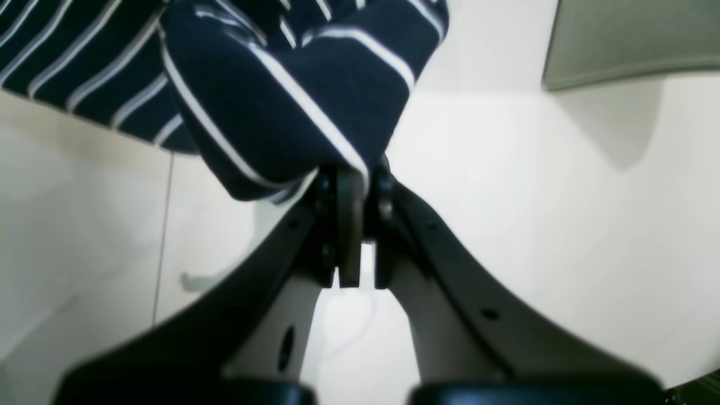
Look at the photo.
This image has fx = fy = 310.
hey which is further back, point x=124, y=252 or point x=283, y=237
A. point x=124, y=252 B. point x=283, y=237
A
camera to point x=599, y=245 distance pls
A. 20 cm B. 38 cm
B
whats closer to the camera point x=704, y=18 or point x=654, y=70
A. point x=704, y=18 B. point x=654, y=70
A
